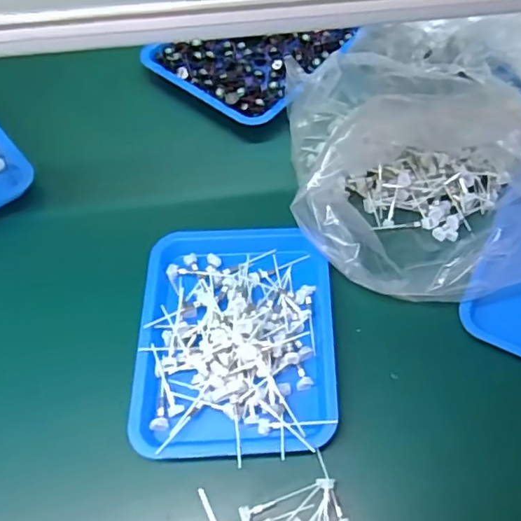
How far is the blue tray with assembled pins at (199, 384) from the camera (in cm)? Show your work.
Endpoints: (233, 230), (233, 456)
True size ≈ 26.8 cm
Size in the image = 456 - 230 = 226 px
Focal length ≈ 550 px
Depth = focal length × true size / size in the image = 550 × 26.8 / 226 = 65.2 cm
